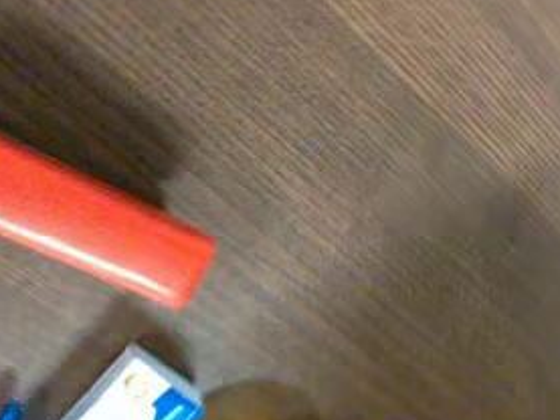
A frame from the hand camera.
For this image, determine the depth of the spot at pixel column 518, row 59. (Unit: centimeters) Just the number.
24.4
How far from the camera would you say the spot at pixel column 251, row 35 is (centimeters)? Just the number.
20.7
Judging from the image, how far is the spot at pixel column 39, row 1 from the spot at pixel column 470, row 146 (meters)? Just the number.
0.154
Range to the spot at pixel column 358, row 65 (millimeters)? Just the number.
222
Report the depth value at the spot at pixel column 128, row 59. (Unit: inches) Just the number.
7.7
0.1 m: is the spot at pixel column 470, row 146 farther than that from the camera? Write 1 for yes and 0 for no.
1
